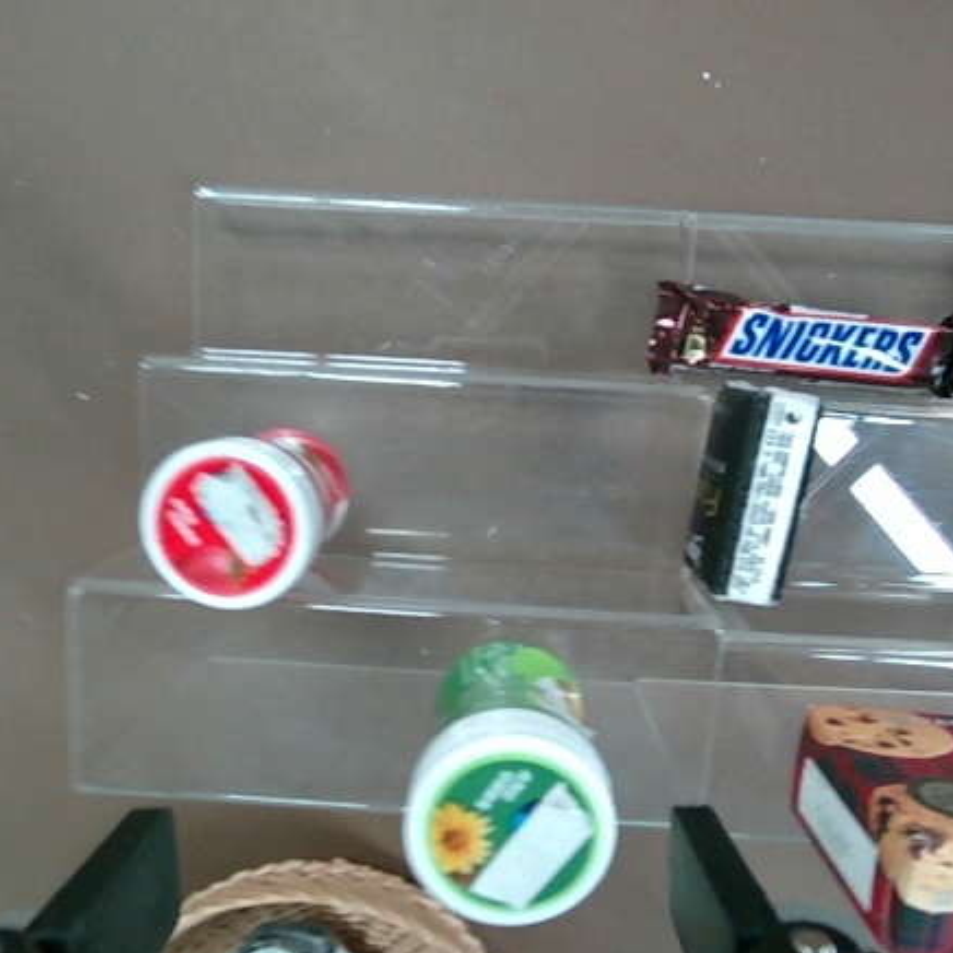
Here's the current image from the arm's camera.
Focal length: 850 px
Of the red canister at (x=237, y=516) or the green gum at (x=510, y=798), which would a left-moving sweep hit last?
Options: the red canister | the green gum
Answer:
the red canister
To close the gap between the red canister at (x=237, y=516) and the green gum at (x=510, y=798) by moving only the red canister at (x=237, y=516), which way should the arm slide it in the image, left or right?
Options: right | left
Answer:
right
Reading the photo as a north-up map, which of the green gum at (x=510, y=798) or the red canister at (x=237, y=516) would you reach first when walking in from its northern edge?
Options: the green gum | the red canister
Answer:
the red canister
